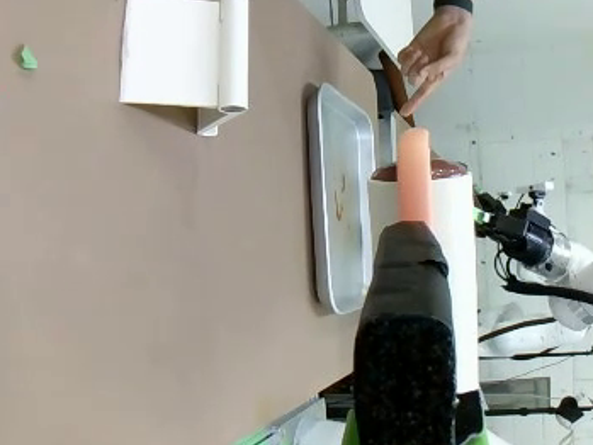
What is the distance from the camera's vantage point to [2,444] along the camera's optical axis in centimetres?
35.9

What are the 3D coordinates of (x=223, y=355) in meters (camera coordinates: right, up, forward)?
(-0.080, -0.142, 0.649)

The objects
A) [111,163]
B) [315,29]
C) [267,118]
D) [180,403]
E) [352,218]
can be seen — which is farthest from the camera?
[352,218]

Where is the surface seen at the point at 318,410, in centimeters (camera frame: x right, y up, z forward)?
(4.0, -37.3, 119.3)

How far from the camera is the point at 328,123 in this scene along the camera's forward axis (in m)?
1.009

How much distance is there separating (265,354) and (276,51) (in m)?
0.403

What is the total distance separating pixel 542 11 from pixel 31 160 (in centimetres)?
335.8

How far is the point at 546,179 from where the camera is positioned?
11.656 feet

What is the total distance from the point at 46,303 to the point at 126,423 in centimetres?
13.4

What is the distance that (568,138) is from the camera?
348.3 cm

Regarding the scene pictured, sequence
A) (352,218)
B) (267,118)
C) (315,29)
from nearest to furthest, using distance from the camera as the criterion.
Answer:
(267,118)
(315,29)
(352,218)

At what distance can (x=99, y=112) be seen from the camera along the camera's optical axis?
1.588ft

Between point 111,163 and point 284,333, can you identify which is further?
point 284,333

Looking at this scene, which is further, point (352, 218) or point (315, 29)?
point (352, 218)

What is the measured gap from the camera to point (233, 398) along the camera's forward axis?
2.157ft

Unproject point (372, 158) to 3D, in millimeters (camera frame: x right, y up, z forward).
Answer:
(154, 130, 1247)

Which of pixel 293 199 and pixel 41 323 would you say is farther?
pixel 293 199

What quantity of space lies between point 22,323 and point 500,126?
365.8 centimetres

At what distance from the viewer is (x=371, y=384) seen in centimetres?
10.0

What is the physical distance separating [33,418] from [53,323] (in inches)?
2.76

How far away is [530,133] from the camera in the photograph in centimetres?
359.4

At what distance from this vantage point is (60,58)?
0.440m

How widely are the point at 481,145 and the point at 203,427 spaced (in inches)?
136.19
